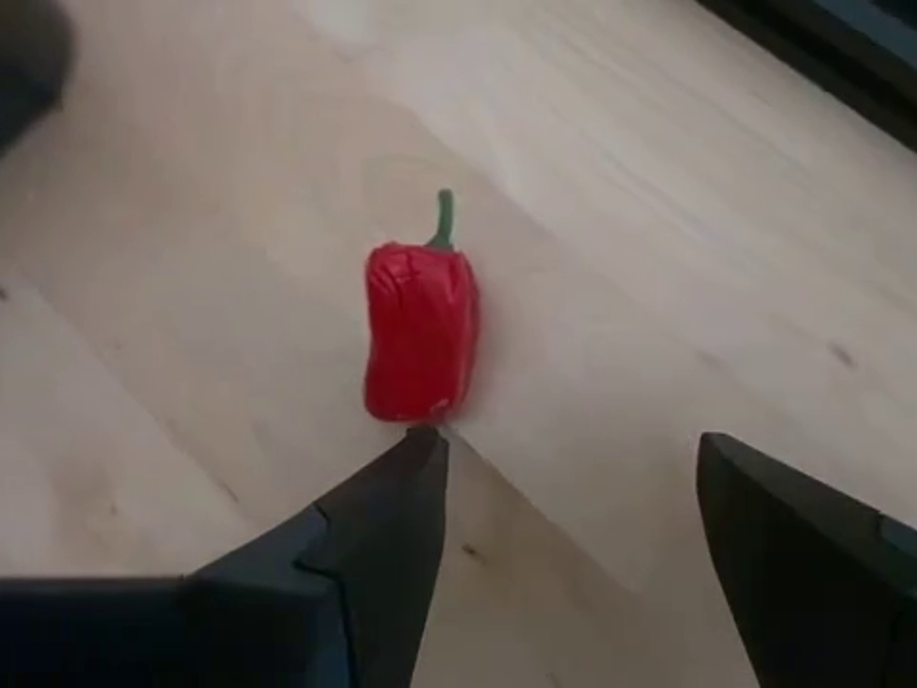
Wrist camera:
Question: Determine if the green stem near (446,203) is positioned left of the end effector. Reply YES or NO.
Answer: YES

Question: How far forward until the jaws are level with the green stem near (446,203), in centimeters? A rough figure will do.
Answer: 5 centimeters

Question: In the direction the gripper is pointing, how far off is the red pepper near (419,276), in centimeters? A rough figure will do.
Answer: 2 centimeters

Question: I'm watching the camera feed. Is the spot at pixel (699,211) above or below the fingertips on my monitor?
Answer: above

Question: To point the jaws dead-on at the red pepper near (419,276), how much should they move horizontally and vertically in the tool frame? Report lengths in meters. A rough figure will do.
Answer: 0.03 meters to the left, then 0.03 meters up

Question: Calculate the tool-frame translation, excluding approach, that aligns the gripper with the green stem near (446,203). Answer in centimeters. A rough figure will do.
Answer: 3 centimeters to the left, then 4 centimeters up

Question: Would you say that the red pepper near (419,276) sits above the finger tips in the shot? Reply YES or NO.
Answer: YES

